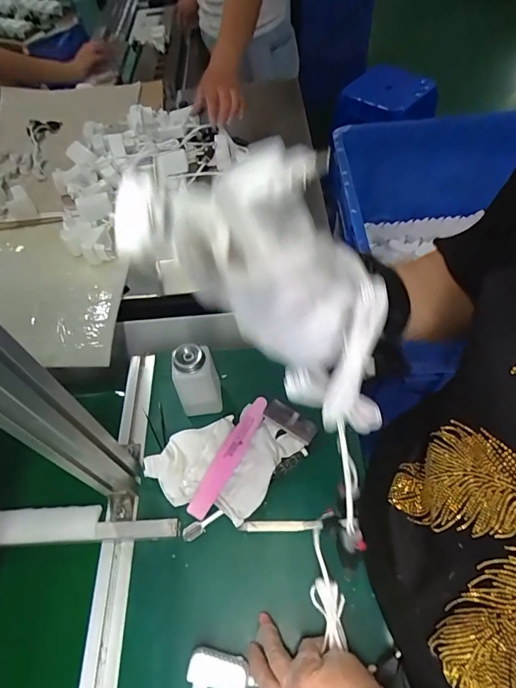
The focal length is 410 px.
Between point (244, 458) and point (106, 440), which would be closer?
point (106, 440)

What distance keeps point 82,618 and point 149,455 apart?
0.239 m

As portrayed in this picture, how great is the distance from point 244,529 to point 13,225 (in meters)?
0.706

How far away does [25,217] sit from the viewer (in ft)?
2.615

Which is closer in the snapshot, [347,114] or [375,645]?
[375,645]

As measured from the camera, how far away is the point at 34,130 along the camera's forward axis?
95.4 cm

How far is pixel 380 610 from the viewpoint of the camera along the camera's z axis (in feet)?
1.499

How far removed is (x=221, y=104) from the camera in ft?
2.509

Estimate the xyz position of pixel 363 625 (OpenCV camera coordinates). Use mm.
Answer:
(117, 312, 451)

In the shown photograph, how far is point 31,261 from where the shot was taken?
0.723 meters

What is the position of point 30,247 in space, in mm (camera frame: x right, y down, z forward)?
(-408, -173, 731)

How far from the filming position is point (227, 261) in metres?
0.226

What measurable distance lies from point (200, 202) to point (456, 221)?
0.951 meters

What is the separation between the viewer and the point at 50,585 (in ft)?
1.795

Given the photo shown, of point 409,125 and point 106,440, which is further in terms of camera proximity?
point 409,125

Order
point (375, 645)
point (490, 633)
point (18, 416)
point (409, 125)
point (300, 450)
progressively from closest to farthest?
point (490, 633)
point (18, 416)
point (375, 645)
point (300, 450)
point (409, 125)

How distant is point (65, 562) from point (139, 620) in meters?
0.164

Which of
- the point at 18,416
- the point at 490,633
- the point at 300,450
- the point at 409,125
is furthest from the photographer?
the point at 409,125

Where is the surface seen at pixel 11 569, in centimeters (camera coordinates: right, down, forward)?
(-32.4, 29.7, 53.5)

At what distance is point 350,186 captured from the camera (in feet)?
2.374

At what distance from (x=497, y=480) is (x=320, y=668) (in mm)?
272

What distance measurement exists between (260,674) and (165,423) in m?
0.315

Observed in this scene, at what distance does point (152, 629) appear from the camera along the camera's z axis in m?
0.454
